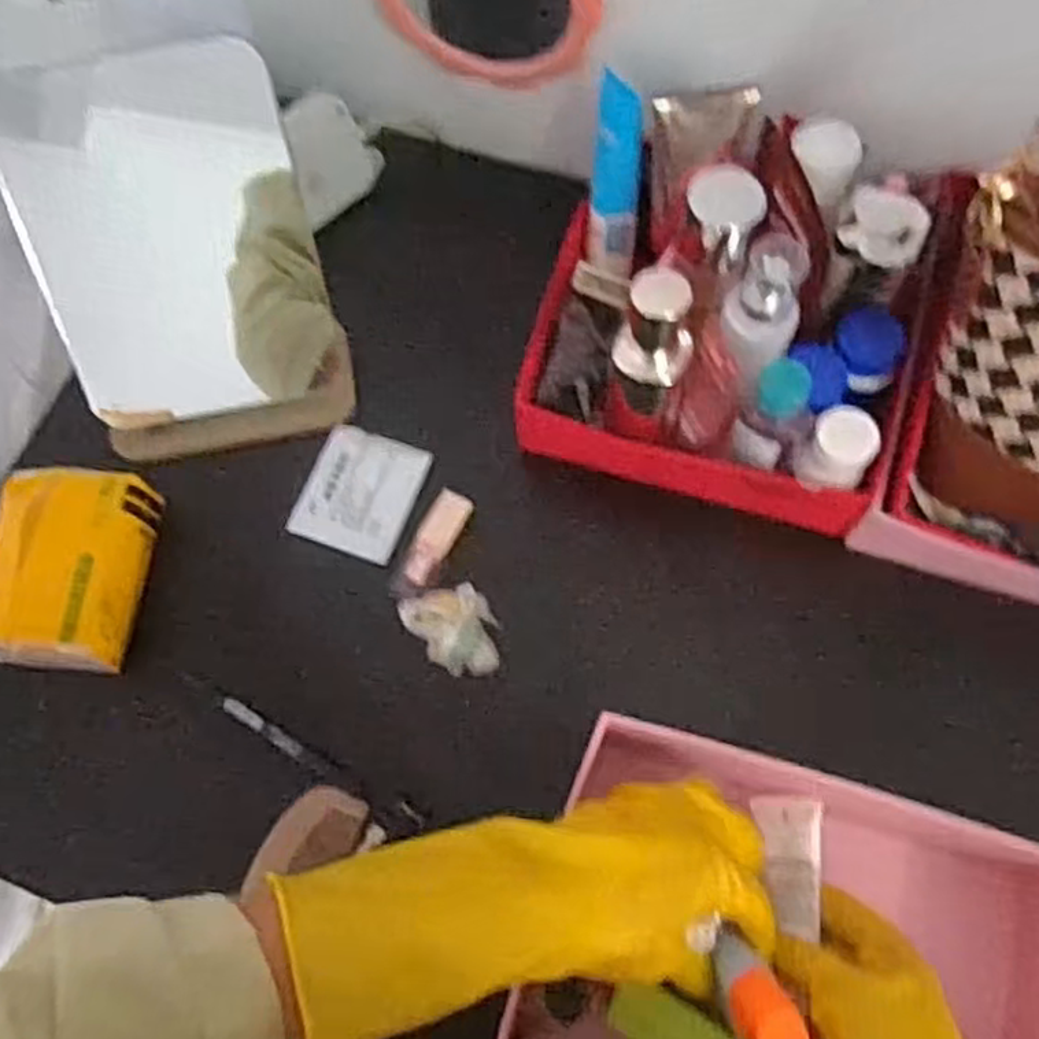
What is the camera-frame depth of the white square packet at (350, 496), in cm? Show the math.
Edge pixels: (383, 436), (334, 550)
Actual size across the view ≈ 8.3 cm
Size in pixels = √((383 − 334)² + (550 − 436)²) = 124 px
Focal length ≈ 940 px
Distance from the camera = focal length × actual size ÷ size in pixels = 940 × 8.3 ÷ 124 = 62.9 cm
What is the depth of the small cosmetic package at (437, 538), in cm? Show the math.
Edge pixels: (463, 495), (408, 584)
Actual size across the view ≈ 6.7 cm
Size in pixels = √((463 − 408)² + (584 − 495)²) = 105 px
Distance from the camera = focal length × actual size ÷ size in pixels = 940 × 6.7 ÷ 105 = 60.0 cm
